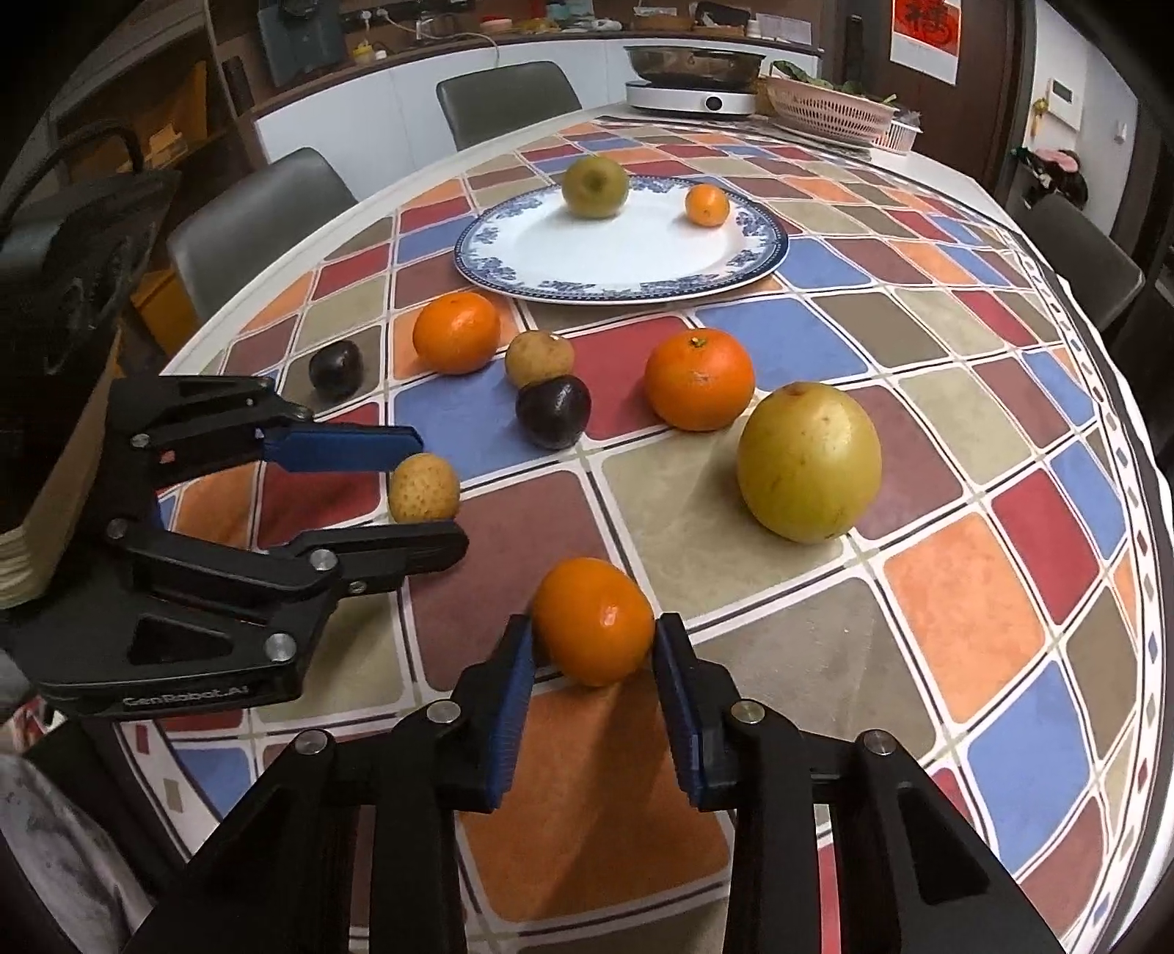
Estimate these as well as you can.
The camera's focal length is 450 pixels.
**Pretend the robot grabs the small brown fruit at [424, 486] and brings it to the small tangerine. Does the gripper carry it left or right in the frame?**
right

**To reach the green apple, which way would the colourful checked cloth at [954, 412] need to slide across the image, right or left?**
left

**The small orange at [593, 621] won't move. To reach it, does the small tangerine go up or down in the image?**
down

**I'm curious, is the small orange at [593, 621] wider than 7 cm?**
No

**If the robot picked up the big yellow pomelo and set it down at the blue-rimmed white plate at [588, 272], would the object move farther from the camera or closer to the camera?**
farther

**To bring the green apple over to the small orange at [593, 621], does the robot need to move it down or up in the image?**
down

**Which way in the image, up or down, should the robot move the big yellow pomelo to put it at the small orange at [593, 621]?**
down

